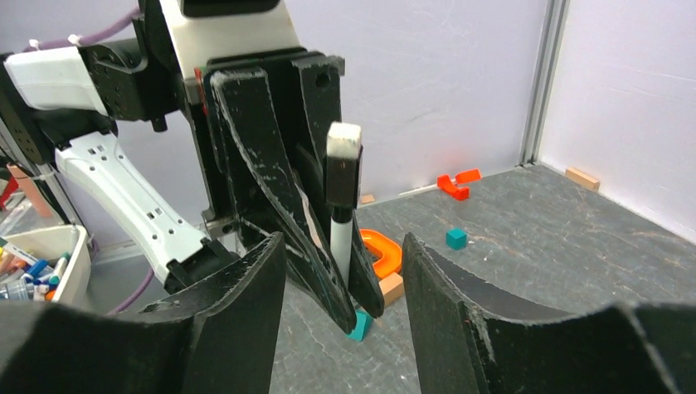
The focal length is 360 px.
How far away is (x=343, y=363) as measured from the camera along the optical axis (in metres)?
0.45

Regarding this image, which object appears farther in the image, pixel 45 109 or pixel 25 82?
pixel 45 109

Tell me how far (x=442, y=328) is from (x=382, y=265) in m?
0.49

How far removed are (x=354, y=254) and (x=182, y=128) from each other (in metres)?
0.59

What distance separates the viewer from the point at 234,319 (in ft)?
0.26

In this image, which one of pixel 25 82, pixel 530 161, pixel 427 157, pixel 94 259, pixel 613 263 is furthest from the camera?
pixel 530 161

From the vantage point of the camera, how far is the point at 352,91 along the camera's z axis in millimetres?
712

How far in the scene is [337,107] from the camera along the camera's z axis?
0.17 metres

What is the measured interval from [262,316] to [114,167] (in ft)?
1.36

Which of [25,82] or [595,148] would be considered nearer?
[25,82]

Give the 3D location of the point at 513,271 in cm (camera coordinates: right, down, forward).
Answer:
(26.1, 11.8, 56.3)

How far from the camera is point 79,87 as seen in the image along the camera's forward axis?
31.5cm

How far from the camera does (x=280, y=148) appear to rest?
0.16m

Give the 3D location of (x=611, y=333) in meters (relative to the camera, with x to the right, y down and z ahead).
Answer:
(0.026, 0.014, 0.035)

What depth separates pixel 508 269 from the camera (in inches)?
22.29

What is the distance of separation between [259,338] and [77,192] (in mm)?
709

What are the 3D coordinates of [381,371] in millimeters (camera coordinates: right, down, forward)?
(41, 214, 438)

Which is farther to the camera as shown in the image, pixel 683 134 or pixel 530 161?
pixel 530 161

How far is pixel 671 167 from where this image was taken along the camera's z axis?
0.62m

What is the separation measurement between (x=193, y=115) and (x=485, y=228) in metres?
0.60

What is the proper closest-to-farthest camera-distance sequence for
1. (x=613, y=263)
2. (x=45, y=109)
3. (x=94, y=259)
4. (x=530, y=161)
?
(x=45, y=109), (x=613, y=263), (x=94, y=259), (x=530, y=161)

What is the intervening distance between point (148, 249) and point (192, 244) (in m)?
0.05

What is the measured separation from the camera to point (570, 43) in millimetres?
750
